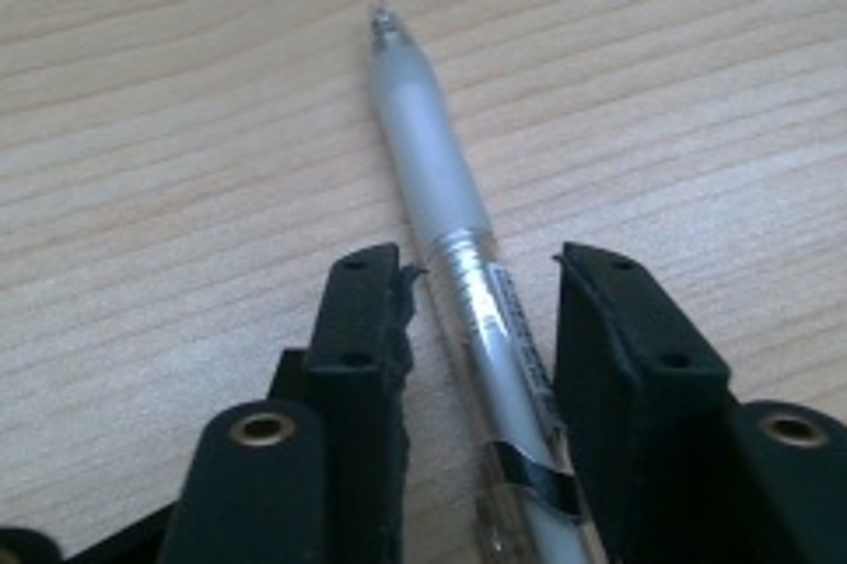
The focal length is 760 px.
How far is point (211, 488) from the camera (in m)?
0.061
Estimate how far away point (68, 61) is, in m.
0.142
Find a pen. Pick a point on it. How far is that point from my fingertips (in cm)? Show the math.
Where the fingertips would meet: at (471, 317), depth ≈ 11.4 cm
Pen: at (495, 362), depth ≈ 10.2 cm
Ahead = object depth - fingertip depth = 10.2 - 11.4 = -1.2 cm
Right of the fingertips ≈ 0.2 cm
Down from the fingertips ≈ 0.5 cm
Total distance = √(ahead² + right² + down²) = √((-1.2)² + 0.2² + 0.5²) = 1.3 cm
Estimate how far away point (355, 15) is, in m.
0.147
